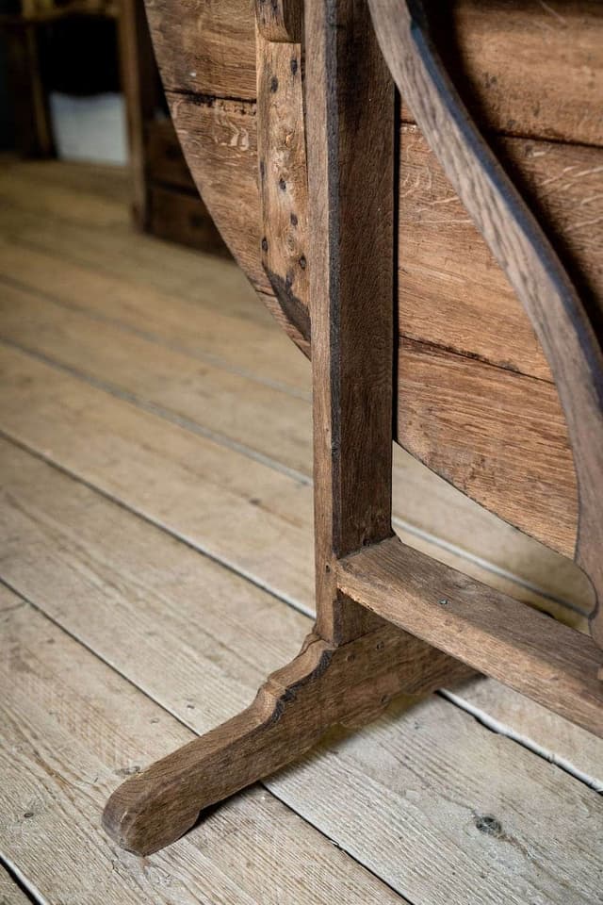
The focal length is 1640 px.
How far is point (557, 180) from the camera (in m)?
1.07
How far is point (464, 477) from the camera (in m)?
1.22
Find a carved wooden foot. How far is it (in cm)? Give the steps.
Position in the image: (272, 732)
Edges: (108, 830), (425, 644)
Size in pixels = √((425 - 108)² + (830 - 644)²) = 368 px
Actual size ≈ 29.0 cm
Distance from the camera = focal length × actual size / size in pixels = 1640 × 29.0 / 368 = 129.2 cm
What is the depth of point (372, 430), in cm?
124.4
